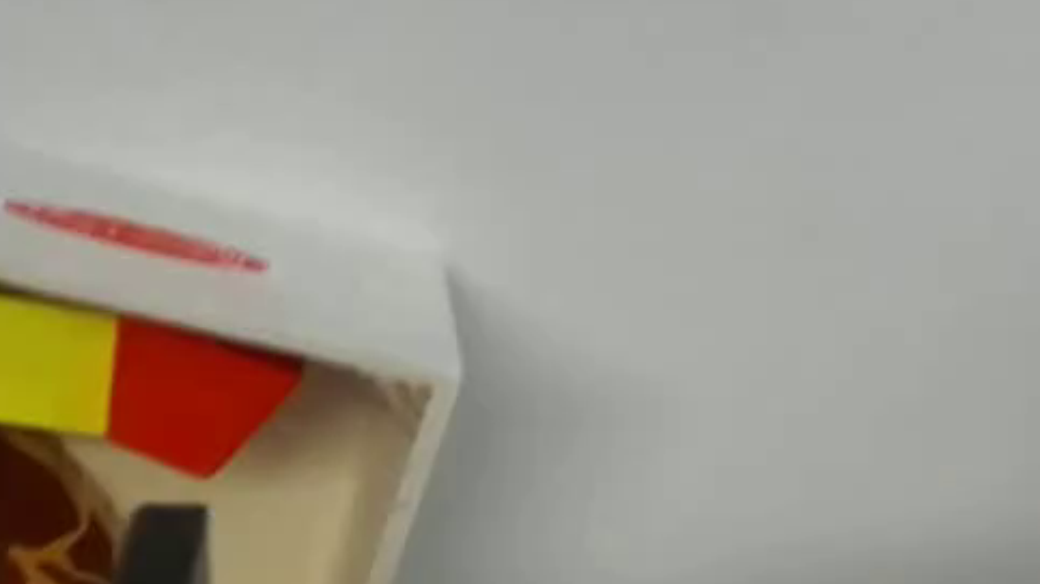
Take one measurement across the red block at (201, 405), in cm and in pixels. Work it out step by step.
Real size ≈ 3.4 cm
Opposite edges: (112, 382), (264, 422)
Size in pixels = √((264 - 112)² + (422 - 382)²) = 157 px
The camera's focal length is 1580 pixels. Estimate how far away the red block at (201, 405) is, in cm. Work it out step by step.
Depth = focal length × real size / size in pixels = 1580 × 3.4 / 157 = 34.2 cm
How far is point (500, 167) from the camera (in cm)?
34.5
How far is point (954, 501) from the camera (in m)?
0.382
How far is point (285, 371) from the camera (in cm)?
34.0
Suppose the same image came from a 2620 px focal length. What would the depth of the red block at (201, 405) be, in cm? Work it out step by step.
Depth = focal length × real size / size in pixels = 2620 × 3.4 / 157 = 56.7 cm
